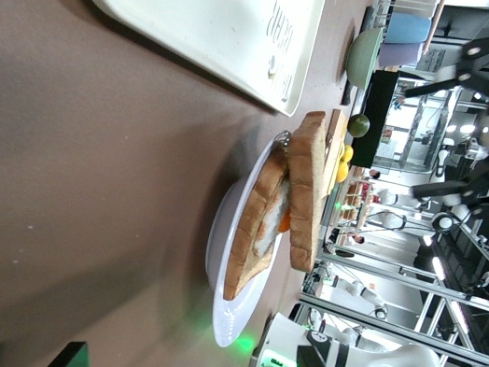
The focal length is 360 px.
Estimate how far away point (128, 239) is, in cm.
20.3
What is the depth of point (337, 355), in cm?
78.9
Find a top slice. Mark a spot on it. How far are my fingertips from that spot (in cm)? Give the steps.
Where the fingertips would meet: at (192, 364), depth ≈ 16.4 cm
Top slice: at (308, 190), depth ≈ 29.7 cm
Forward = object depth - fingertip depth = 29.7 - 16.4 = 13.3 cm
Right of the fingertips ≈ 8.7 cm
Down from the fingertips ≈ -9.3 cm
Total distance = √(forward² + right² + down²) = √(13.3² + 8.7² + (-9.3)²) = 18.4 cm
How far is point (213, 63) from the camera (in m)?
0.225
